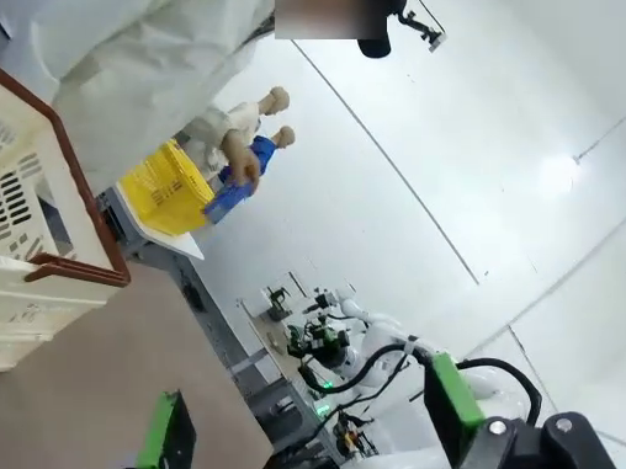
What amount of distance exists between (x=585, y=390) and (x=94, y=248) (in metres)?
4.875

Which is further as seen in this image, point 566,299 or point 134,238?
point 566,299

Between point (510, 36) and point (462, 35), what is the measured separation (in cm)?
53.7

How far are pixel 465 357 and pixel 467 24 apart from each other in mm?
3505

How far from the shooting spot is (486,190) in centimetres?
427.0

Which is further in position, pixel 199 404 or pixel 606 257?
pixel 606 257

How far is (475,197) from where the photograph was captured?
14.079ft

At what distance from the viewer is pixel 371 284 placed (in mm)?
4472

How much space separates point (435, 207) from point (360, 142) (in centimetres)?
101.0

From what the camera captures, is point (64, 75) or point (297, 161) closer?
point (64, 75)

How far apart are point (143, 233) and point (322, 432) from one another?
1941 millimetres

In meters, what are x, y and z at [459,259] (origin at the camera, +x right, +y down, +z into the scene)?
(1.459, 0.241, 4.305)

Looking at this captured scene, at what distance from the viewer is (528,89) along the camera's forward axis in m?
4.148

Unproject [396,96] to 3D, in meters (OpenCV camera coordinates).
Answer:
(0.874, -1.429, 4.452)

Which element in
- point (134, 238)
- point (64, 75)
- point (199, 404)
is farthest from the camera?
point (134, 238)

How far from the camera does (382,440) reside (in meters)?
2.849

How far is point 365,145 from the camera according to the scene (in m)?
4.504

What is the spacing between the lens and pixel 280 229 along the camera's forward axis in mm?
4669

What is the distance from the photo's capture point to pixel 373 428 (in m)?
2.906

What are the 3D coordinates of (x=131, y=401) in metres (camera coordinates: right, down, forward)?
(-0.295, 0.275, 0.654)

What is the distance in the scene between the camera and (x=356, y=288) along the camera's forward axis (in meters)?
4.503

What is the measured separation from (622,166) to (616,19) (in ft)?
5.280

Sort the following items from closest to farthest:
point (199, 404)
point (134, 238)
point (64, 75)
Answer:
point (64, 75)
point (199, 404)
point (134, 238)
